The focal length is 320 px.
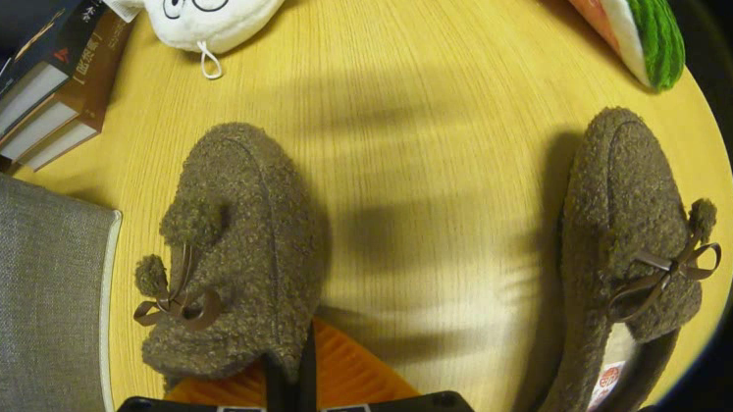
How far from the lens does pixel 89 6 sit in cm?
18.4

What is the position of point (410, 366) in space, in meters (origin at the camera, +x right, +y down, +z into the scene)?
(0.031, 0.106, 0.166)

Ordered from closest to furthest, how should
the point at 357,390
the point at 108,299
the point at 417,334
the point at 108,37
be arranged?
the point at 357,390, the point at 417,334, the point at 108,299, the point at 108,37

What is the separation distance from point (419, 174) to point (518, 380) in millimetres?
163

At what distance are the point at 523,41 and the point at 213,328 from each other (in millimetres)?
300

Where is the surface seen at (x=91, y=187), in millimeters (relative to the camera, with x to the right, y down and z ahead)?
(-275, -19, 239)

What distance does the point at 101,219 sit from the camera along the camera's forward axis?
19.6 cm

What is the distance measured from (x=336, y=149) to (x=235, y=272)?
12.4 cm

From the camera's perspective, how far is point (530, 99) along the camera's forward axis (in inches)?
7.76

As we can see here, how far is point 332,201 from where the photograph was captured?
0.655ft

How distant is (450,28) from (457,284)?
22.2 cm

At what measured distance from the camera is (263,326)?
0.335 feet

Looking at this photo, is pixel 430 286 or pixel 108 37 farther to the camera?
pixel 108 37

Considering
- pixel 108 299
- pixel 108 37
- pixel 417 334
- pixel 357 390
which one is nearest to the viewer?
pixel 357 390

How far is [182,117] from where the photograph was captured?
0.789 feet

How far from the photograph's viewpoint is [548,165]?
184mm

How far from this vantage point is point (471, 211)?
185mm

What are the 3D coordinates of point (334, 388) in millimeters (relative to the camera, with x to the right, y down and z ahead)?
(-7, 68, 89)

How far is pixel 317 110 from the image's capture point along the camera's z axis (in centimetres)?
21.9

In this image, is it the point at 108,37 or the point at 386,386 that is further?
the point at 108,37

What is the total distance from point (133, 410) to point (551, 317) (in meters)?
0.205

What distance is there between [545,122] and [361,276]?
0.169 metres

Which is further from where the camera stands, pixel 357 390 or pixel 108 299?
pixel 108 299
